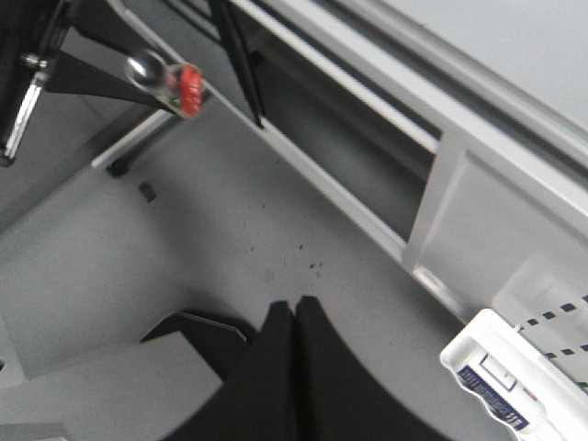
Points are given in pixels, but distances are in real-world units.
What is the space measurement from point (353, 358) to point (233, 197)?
3.478 feet

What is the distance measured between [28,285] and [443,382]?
0.99 meters

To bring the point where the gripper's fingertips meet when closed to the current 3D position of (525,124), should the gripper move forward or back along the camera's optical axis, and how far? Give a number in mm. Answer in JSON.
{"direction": "forward", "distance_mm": 129}

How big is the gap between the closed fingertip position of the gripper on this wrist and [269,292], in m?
0.92

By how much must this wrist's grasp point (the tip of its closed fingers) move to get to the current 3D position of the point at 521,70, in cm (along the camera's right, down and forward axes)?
(11.2, -10.3, 11.2)

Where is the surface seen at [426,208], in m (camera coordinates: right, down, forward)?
(0.123, -0.002, 0.431)

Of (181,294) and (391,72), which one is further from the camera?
(181,294)

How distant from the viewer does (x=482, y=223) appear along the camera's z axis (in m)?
0.39

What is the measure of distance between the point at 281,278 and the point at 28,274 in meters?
0.64

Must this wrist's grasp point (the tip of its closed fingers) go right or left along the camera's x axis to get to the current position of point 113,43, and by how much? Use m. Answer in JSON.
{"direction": "left", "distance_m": 0.101}

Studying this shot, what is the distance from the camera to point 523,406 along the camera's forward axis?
18.69 inches

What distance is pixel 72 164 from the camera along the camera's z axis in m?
1.15

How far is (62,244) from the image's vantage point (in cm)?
114.8

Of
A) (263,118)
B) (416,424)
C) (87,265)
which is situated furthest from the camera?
(87,265)

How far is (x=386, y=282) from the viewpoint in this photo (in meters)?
0.99

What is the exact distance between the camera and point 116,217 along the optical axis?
1154mm

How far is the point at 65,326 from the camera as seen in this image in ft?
3.49

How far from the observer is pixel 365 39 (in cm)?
32.4

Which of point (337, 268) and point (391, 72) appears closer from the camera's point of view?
point (391, 72)

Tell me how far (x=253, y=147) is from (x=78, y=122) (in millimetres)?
413

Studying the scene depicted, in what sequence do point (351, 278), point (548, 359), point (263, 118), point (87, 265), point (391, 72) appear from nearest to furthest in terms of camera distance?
point (391, 72) → point (548, 359) → point (263, 118) → point (351, 278) → point (87, 265)

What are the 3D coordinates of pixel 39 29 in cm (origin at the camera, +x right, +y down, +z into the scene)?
(-13.5, -9.5, 23.8)

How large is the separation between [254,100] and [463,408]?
27.95 inches

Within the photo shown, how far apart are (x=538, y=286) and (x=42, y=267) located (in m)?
1.12

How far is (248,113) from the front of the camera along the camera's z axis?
0.69m

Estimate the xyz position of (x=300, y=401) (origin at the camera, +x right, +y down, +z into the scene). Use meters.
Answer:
(0.001, 0.040, 0.096)
